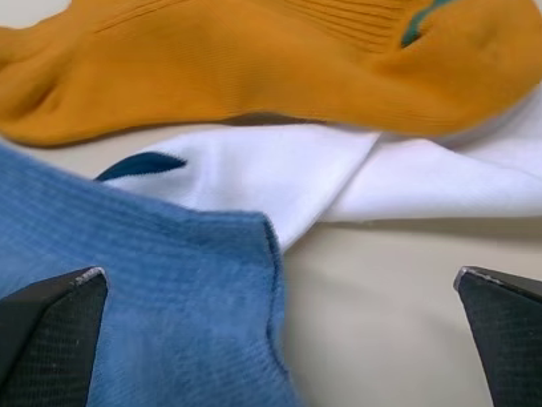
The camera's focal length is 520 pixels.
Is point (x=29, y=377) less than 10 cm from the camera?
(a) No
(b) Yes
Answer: b
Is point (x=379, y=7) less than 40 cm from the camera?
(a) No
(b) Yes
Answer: b
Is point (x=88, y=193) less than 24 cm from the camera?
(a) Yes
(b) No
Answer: a
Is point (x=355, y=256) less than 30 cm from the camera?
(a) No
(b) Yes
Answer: b
